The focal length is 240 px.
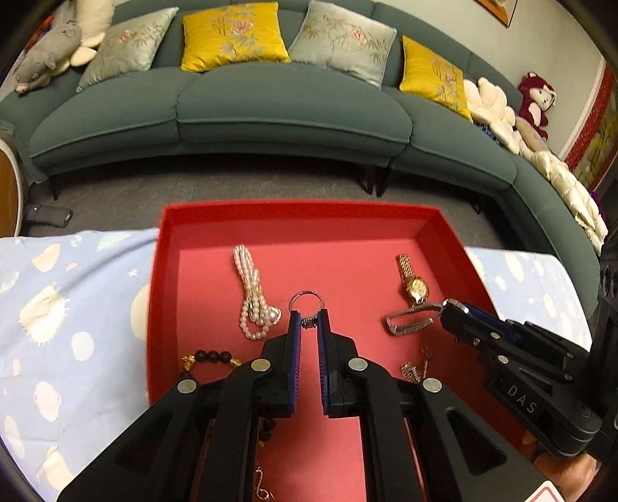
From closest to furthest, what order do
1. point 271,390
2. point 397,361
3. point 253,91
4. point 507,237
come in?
point 271,390
point 397,361
point 253,91
point 507,237

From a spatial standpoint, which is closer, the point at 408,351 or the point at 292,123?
the point at 408,351

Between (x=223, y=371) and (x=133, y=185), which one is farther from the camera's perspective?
(x=133, y=185)

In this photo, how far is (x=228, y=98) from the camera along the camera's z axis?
493 millimetres

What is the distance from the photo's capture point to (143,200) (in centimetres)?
68.2

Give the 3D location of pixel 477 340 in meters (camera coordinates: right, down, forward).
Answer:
(0.102, 0.049, 0.115)

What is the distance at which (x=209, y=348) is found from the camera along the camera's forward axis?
14.0cm

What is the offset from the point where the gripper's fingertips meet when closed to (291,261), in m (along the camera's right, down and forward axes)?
(-0.015, -0.033, 0.062)

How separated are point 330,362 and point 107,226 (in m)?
0.871

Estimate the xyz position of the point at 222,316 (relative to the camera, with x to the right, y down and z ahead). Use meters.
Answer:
(-0.061, 0.040, 0.155)

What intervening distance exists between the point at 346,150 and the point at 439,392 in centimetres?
72.6

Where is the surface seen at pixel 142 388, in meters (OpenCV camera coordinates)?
(-0.111, 0.085, 0.112)

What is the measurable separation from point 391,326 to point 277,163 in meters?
0.888

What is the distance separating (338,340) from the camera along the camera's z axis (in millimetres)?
94

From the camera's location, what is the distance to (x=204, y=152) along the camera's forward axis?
622 millimetres

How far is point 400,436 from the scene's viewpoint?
43mm

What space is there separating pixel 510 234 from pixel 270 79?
1.420 metres

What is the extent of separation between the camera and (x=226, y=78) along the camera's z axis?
0.521 m

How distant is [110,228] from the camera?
23.21 inches

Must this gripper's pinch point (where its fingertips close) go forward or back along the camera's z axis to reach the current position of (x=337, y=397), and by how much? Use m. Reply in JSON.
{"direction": "back", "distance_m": 0.066}

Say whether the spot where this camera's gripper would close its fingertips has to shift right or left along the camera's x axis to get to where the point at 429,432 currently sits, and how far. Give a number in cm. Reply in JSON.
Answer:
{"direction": "right", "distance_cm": 3.2}

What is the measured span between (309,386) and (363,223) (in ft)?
0.453

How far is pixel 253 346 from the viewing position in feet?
0.487

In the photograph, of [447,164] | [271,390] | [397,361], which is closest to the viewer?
[271,390]

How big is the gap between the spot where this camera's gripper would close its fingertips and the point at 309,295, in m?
0.050

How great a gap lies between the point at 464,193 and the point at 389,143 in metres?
0.860
